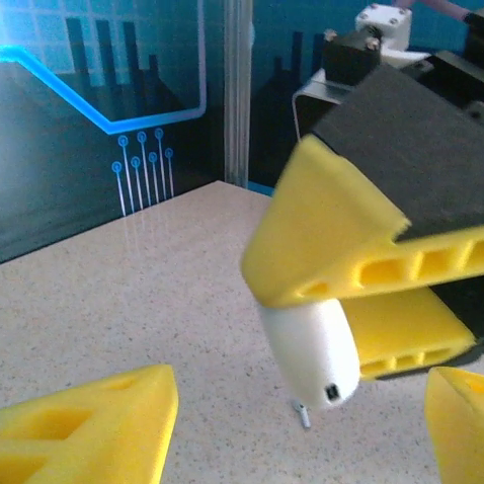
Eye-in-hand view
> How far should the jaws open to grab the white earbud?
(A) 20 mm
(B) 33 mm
A
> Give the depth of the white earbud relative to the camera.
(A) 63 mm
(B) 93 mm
B
